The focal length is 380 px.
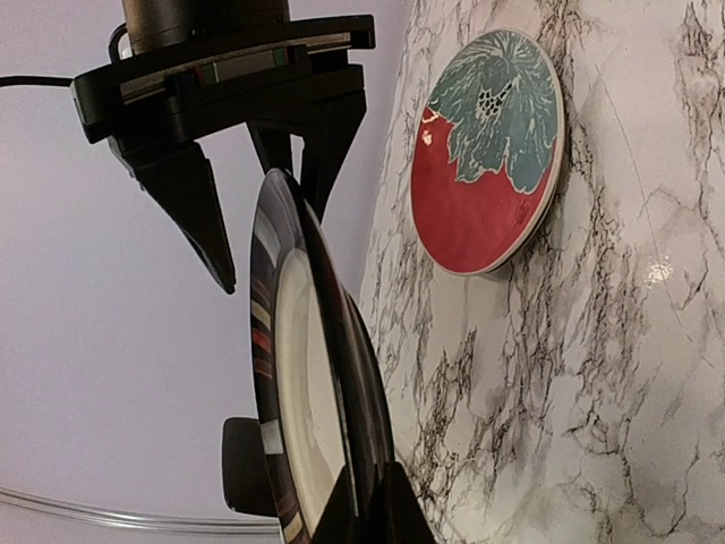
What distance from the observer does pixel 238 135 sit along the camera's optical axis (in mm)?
545

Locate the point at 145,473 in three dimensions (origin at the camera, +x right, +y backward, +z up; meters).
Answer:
(-0.452, -0.611, -0.390)

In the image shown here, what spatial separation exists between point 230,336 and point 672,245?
612 mm

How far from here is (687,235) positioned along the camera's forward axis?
154 mm

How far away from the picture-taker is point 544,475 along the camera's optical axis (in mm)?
228

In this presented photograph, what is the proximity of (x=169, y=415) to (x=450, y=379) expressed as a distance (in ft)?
1.741

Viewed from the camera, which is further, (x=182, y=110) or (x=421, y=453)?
(x=421, y=453)

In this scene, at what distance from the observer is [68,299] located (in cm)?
50.3

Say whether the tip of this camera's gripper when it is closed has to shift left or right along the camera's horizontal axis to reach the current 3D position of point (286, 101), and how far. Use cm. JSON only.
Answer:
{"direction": "left", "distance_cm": 2.7}

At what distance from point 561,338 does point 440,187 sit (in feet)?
0.636

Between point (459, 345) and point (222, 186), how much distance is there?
1.404 feet

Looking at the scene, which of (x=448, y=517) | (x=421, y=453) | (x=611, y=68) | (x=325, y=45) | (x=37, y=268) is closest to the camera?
(x=325, y=45)

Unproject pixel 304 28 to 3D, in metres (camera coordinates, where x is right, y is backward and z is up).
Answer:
(-0.020, -0.098, 0.076)

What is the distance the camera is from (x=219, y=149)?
1.772 feet

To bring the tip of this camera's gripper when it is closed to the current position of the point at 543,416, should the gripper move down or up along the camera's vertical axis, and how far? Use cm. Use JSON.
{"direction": "down", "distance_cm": 4.4}

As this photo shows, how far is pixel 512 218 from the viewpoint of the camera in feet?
0.863

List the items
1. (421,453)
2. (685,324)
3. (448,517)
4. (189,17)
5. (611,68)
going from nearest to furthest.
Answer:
(189,17), (685,324), (611,68), (448,517), (421,453)

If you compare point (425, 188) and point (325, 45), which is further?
point (425, 188)

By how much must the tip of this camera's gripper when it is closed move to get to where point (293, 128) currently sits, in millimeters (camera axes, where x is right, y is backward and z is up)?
(-32, -54, 115)

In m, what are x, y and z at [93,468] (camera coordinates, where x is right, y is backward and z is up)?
(-0.561, -0.570, -0.384)

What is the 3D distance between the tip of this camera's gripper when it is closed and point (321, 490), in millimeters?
120

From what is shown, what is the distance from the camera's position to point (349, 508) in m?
0.070

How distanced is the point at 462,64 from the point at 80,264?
616 mm

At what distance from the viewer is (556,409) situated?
23.1 centimetres

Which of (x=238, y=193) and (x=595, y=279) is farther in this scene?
(x=238, y=193)

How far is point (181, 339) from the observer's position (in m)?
0.586

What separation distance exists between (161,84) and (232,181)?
51.0 centimetres
